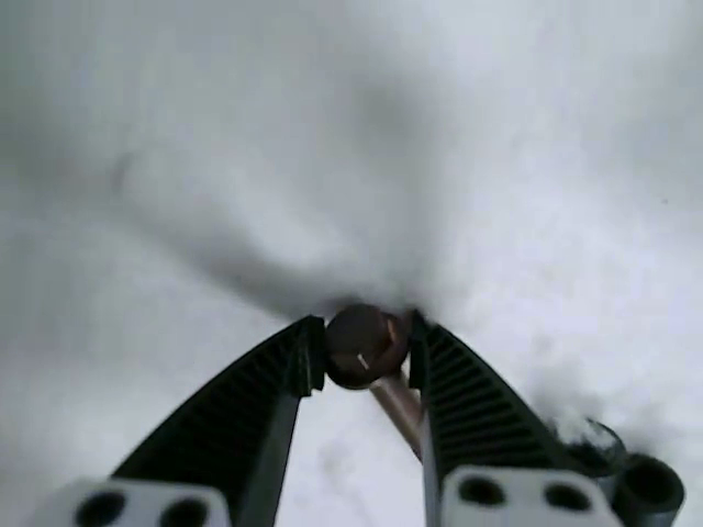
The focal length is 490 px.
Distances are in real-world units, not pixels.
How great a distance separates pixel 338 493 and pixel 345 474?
0.037 ft

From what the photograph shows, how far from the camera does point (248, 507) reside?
0.266 feet

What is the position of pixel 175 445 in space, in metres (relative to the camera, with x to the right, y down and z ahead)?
(-0.032, 0.033, 0.090)

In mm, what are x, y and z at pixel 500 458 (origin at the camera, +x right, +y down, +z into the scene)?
(26, 34, 86)

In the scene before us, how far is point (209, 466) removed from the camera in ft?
0.283

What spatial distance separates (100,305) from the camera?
150 mm

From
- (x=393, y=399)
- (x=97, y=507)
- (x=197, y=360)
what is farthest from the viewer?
(x=197, y=360)

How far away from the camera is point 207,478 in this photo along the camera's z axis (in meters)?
0.084

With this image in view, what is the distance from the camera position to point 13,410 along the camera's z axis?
0.175 metres

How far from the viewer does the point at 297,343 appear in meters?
0.120

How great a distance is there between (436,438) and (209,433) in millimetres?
43

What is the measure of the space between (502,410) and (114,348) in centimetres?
12.1

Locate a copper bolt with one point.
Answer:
(363, 344)

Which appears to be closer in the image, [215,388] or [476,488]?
[476,488]

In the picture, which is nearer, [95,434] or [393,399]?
[393,399]

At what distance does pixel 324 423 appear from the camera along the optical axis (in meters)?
0.161

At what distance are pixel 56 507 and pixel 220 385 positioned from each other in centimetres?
3.8

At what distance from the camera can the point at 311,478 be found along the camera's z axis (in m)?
0.176
